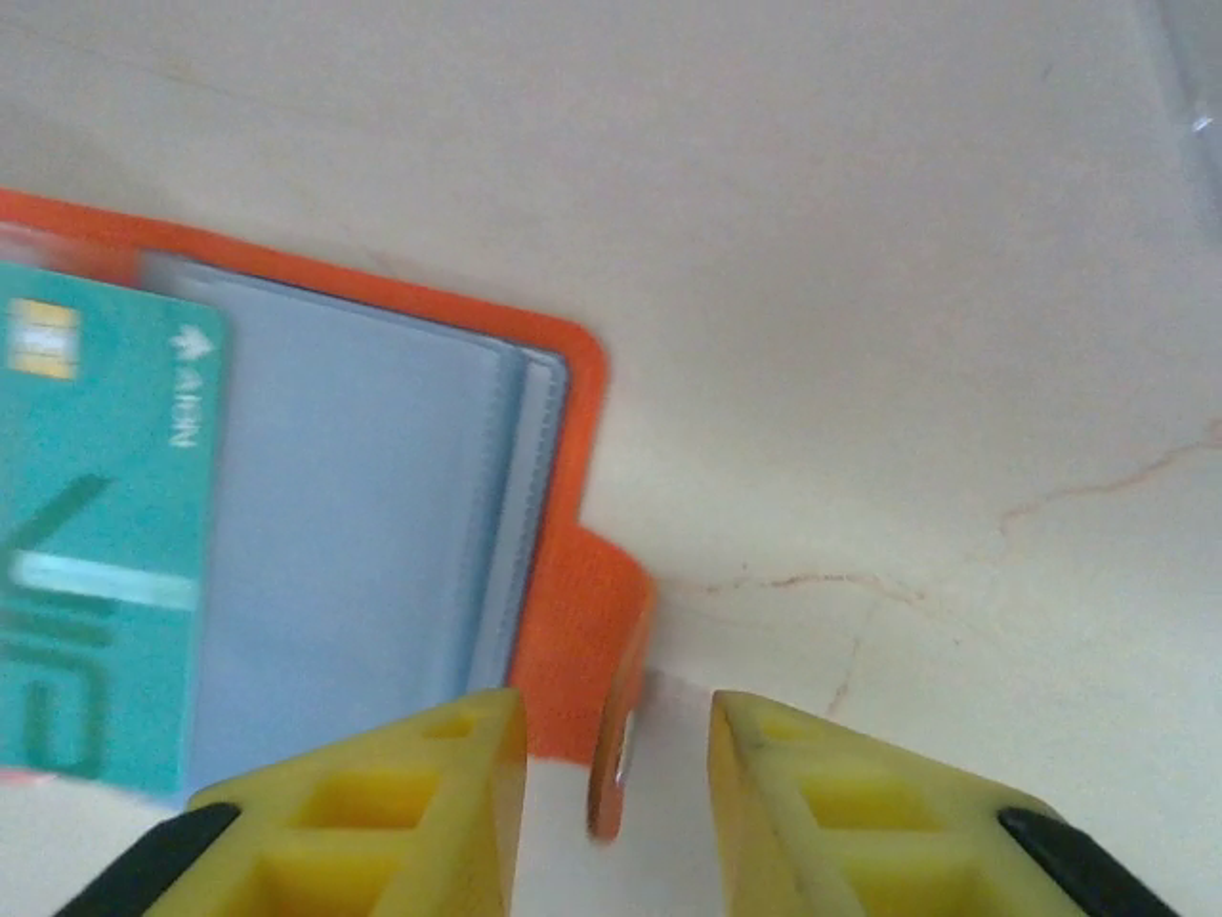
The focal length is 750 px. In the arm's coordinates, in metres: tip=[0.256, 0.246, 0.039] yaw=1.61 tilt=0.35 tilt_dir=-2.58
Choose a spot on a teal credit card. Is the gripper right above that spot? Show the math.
Teal credit card: at (111, 371)
Spot straight below the gripper: (646, 645)
Offset right in the image ≈ -0.080 m
Offset up in the image ≈ 0.043 m
Image right, in the arm's axes = (cos(yaw), sin(yaw)) = (cos(1.61), sin(1.61)) = (-0.039, 0.999)
Image up, in the arm's axes = (-sin(yaw), cos(yaw)) = (-0.999, -0.039)
Move = offset right * image right + offset up * image up = -0.080 * (-0.039, 0.999) + 0.043 * (-0.999, -0.039) = (-0.040, -0.082) m
Goal = tip + move = (0.256, 0.246) + (-0.040, -0.082) = (0.216, 0.164) m
Length of the move = sqrt((-0.040)^2 + (-0.082)^2) = 0.091 m
Lined up (within 0.02 m)? 0.091 >= 0.02, so no
